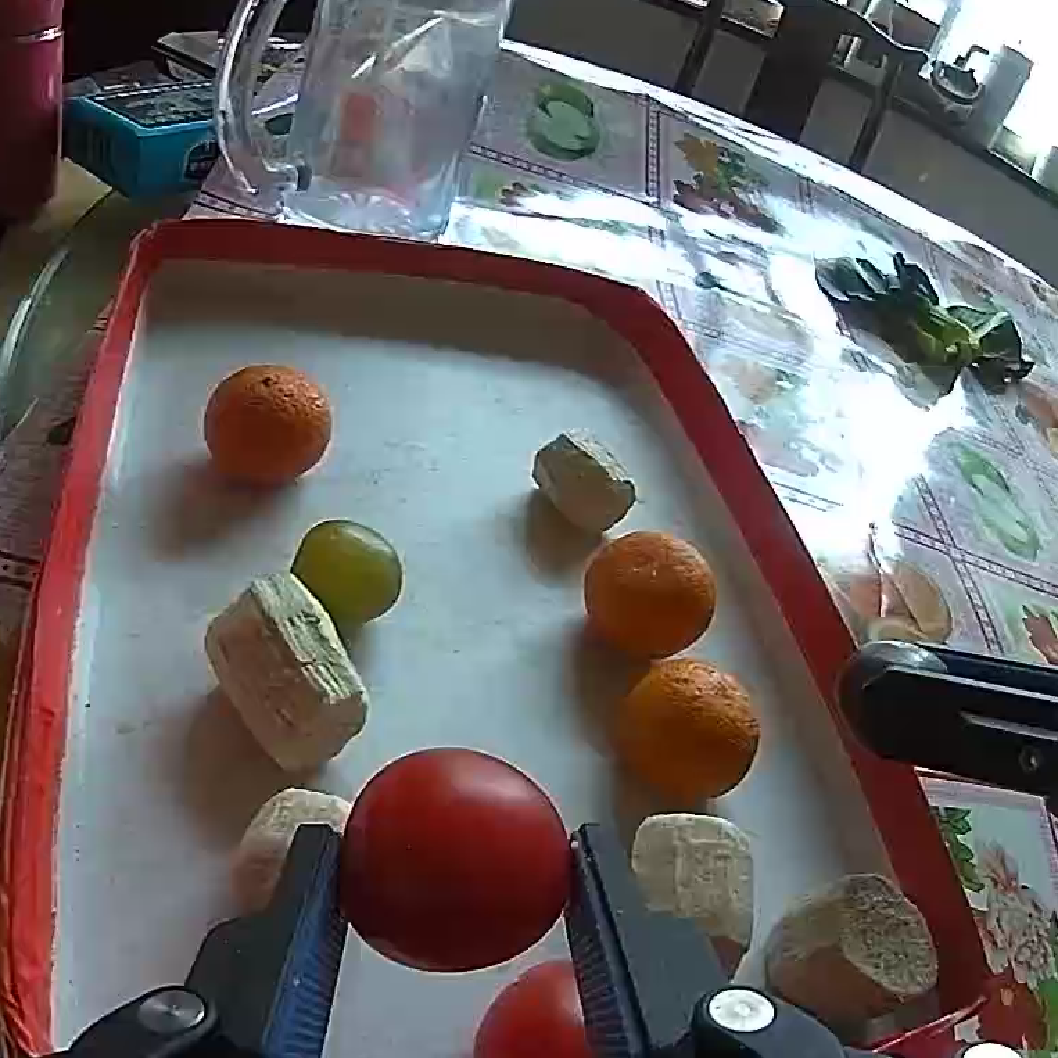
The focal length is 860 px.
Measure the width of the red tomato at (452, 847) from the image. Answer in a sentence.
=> I'd say 0.031 m.
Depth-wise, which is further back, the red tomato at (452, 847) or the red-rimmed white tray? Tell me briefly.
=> The red-rimmed white tray, I'd say.
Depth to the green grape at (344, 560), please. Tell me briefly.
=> Looks like 0.206 m.
